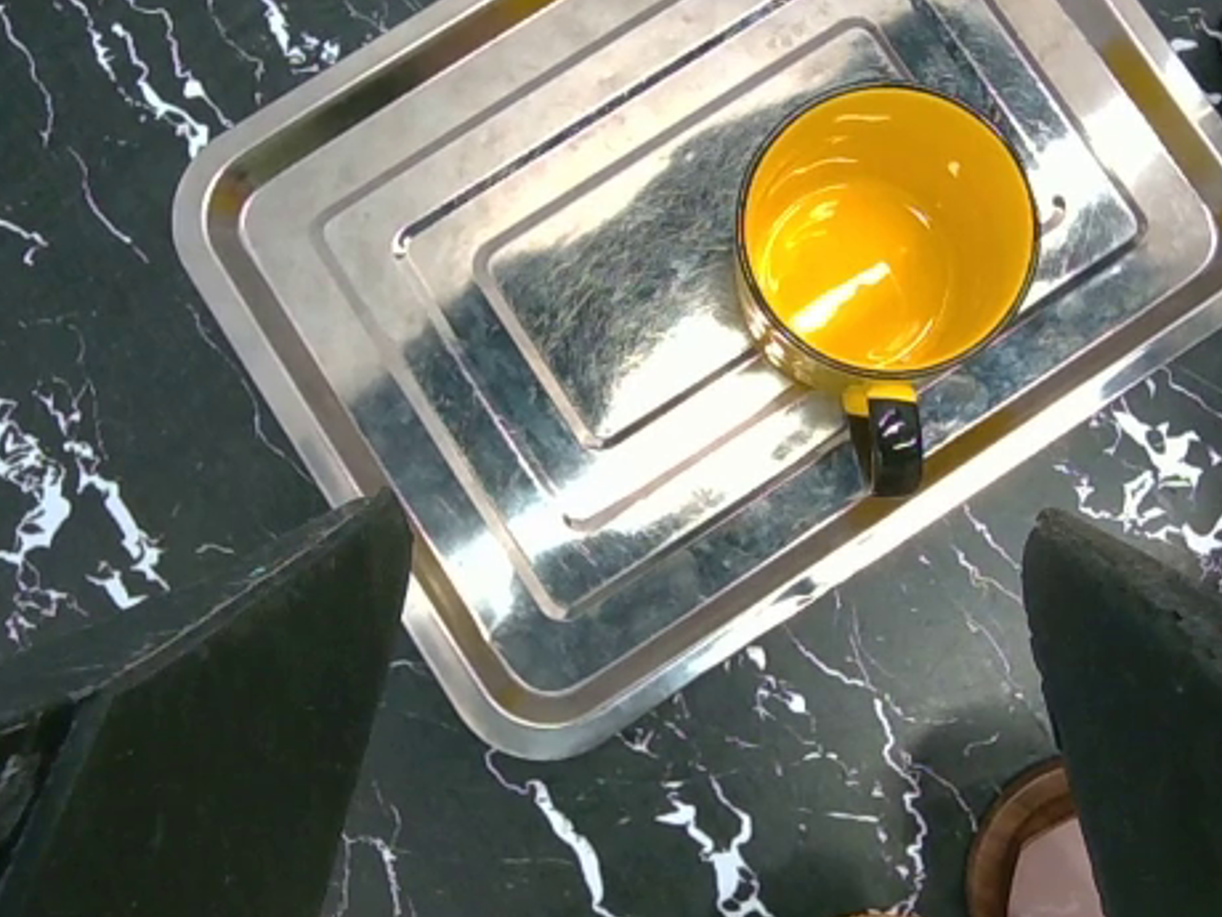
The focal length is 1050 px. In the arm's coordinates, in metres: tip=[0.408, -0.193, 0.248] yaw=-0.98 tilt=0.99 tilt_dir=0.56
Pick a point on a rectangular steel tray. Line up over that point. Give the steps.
Rectangular steel tray: at (455, 251)
Where the gripper would land: (694, 526)
Offset right in the picture ≈ -0.089 m
Offset up in the picture ≈ 0.101 m
Picture right, in the arm's axes = (cos(yaw), sin(yaw)) = (cos(-0.98), sin(-0.98)) = (0.557, -0.830)
Picture up, in the arm's axes = (-sin(yaw), cos(yaw)) = (0.830, 0.557)
Move = offset right * picture right + offset up * picture up = -0.089 * (0.557, -0.830) + 0.101 * (0.830, 0.557) = (0.034, 0.130) m
New position = tip + move = (0.408, -0.193) + (0.034, 0.130) = (0.442, -0.063) m
Distance to move = sqrt(0.034^2 + 0.130^2) = 0.134 m
Lined up before moving (within 0.02 m)? 0.134 >= 0.02, so no
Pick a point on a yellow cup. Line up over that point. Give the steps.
Yellow cup: at (885, 219)
Where the gripper would land: (694, 526)
Offset right in the picture ≈ 0.069 m
Offset up in the picture ≈ 0.112 m
Picture right, in the arm's axes = (cos(yaw), sin(yaw)) = (cos(-0.98), sin(-0.98)) = (0.557, -0.830)
Picture up, in the arm's axes = (-sin(yaw), cos(yaw)) = (0.830, 0.557)
Move = offset right * picture right + offset up * picture up = 0.069 * (0.557, -0.830) + 0.112 * (0.830, 0.557) = (0.131, 0.005) m
New position = tip + move = (0.408, -0.193) + (0.131, 0.005) = (0.539, -0.188) m
Distance to move = sqrt(0.131^2 + 0.005^2) = 0.131 m
Lined up before moving (within 0.02 m)? 0.131 >= 0.02, so no
